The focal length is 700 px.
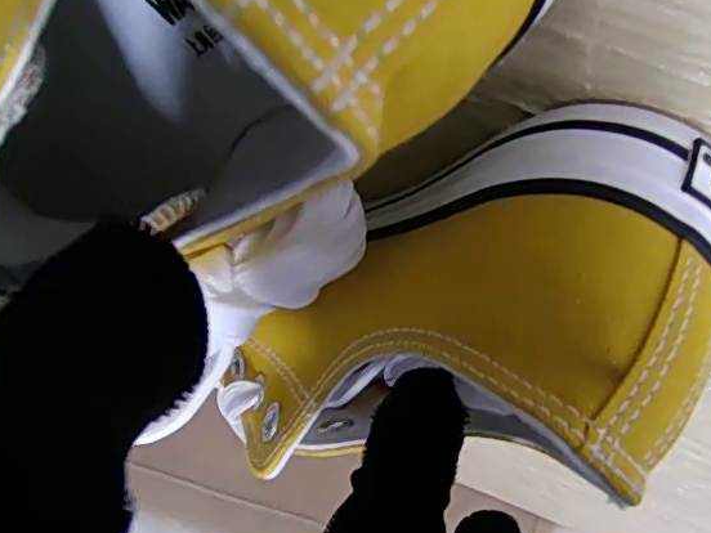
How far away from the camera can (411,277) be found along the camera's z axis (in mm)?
144

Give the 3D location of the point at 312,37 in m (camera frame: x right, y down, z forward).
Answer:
(-0.004, -0.021, 0.069)

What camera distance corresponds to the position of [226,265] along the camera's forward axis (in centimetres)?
14.8

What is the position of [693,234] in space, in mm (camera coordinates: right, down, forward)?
(65, -6, 131)

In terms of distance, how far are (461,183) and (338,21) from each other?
0.291 ft

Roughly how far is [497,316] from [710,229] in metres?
0.046

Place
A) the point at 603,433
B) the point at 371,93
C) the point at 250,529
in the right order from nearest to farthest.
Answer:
the point at 371,93 < the point at 603,433 < the point at 250,529

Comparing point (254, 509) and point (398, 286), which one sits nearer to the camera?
point (398, 286)

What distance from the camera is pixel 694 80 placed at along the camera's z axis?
136 millimetres

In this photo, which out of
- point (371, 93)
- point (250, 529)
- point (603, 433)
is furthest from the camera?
point (250, 529)

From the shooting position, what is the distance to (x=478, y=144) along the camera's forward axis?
6.73 inches

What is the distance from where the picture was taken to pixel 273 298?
5.97 inches

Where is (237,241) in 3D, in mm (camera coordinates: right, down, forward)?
(-24, -5, 148)

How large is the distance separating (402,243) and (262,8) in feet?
0.301

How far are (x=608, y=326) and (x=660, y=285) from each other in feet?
0.046

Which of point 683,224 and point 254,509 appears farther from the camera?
point 254,509

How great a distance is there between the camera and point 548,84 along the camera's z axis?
15.2cm

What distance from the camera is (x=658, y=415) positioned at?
11.7 cm

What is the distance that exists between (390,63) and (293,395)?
0.316 ft

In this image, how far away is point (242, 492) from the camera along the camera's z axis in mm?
400

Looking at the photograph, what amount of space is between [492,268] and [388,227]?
0.127ft

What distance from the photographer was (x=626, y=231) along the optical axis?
12.9 centimetres

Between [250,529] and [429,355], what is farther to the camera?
[250,529]
